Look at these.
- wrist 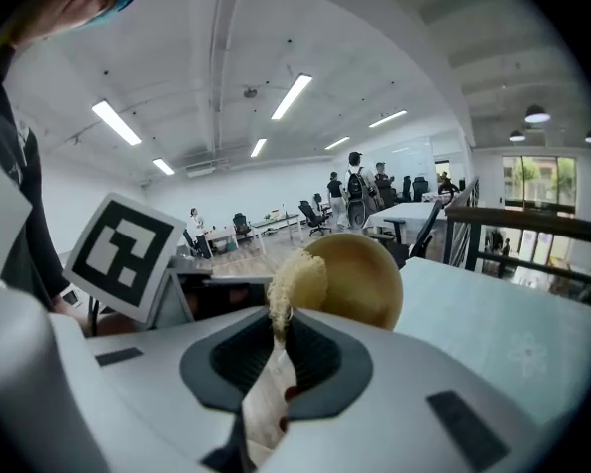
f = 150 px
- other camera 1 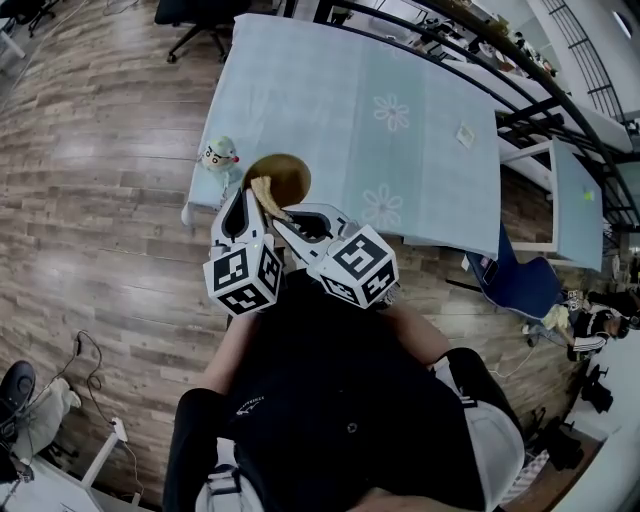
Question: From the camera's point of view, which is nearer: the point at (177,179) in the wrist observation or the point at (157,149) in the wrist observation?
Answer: point at (157,149) in the wrist observation

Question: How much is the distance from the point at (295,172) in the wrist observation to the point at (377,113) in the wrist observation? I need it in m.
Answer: 3.5

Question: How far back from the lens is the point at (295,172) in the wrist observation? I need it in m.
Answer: 5.6

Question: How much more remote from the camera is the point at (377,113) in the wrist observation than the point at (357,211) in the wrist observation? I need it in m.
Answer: 1.5

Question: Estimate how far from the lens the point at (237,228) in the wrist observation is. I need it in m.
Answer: 4.9

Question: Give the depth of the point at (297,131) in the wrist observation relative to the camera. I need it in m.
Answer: 4.5

